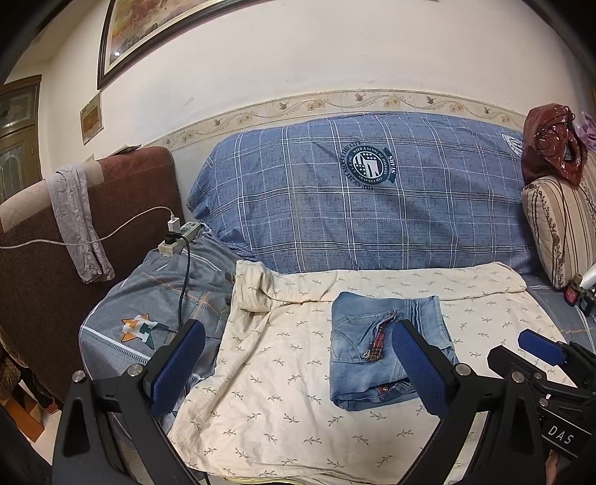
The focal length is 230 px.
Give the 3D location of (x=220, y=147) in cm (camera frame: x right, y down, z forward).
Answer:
(-26.1, -37.0, 69.0)

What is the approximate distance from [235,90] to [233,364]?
100.0 cm

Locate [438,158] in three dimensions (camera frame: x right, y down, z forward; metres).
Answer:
(0.412, -0.283, 0.526)

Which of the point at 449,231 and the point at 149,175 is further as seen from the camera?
the point at 149,175

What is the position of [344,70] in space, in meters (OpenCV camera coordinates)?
(0.185, -0.732, 0.667)

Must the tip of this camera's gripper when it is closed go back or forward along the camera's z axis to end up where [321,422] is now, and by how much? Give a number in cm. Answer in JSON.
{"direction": "forward", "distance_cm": 15.4}

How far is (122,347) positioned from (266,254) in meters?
0.462

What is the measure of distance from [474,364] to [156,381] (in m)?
0.468

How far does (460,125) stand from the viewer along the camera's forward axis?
50.7cm

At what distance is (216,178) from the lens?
26.65 inches

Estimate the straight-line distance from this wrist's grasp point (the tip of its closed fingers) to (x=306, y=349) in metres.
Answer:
0.333

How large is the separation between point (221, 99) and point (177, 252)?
69.9cm

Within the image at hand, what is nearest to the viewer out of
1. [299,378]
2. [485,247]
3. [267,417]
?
[267,417]

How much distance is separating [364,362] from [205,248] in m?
0.538

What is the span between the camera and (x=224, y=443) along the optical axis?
25.8cm

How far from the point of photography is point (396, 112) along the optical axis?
701 millimetres

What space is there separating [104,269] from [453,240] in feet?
3.480

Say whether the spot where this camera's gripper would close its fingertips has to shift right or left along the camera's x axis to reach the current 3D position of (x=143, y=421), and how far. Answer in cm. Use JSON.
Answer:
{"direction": "left", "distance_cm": 4.5}

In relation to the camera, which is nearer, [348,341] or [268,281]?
[348,341]

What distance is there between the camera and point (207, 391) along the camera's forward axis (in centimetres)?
32.6

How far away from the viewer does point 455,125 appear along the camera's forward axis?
0.514m

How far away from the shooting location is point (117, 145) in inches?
37.50

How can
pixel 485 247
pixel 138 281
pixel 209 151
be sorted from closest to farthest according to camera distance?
pixel 138 281 → pixel 485 247 → pixel 209 151

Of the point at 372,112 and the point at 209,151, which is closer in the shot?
the point at 372,112

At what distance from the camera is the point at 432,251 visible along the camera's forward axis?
0.566 meters

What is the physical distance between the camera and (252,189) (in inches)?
25.78

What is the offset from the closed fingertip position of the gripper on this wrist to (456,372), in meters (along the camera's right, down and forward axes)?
(0.059, 0.008, -0.070)
